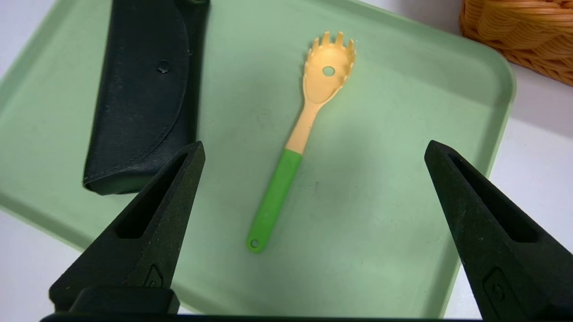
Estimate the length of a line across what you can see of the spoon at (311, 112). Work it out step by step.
Actual size ≈ 17.8 cm
Edge pixels: (265, 247), (340, 32)
Size in the image = sqrt((340 - 265)^2 + (247 - 32)^2) = 228 px
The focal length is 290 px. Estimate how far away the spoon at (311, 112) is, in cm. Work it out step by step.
Depth = focal length * actual size / size in the image = 290 * 17.8 / 228 = 22.6 cm
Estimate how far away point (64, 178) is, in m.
0.230
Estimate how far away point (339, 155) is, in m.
0.222
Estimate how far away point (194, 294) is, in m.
0.206
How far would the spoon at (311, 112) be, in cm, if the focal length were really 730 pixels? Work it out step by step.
Depth = focal length * actual size / size in the image = 730 * 17.8 / 228 = 57.0 cm
